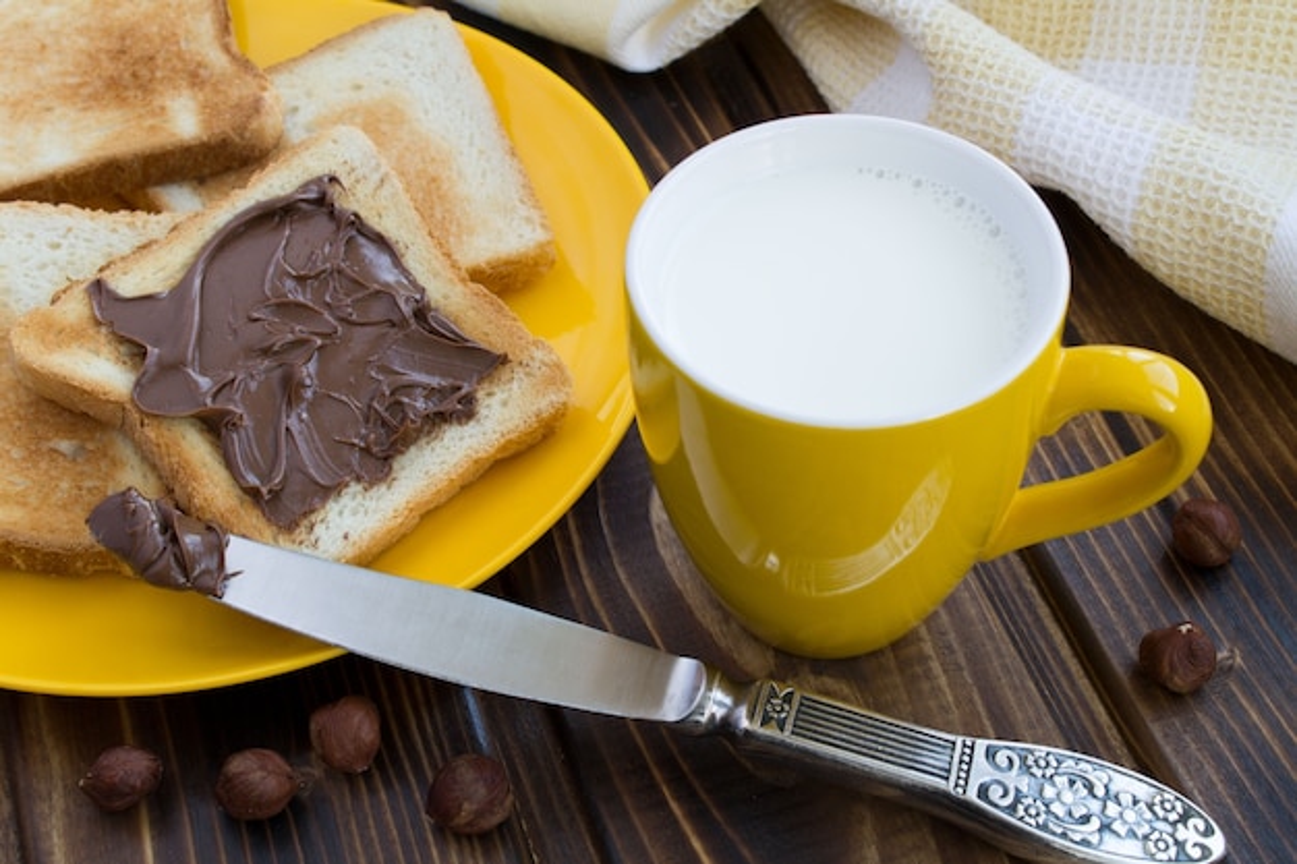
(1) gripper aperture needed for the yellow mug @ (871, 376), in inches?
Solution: About 3.4 inches, judging by the image.
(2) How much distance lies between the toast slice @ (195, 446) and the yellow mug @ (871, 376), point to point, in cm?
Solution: 14.2 centimeters
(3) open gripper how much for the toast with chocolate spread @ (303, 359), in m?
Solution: The toast with chocolate spread @ (303, 359): about 0.084 meters.
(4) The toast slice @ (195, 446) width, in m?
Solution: 0.085 meters wide.
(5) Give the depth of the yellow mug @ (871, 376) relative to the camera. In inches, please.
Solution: The depth is 14.3 inches.
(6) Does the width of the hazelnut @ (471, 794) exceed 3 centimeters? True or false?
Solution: false
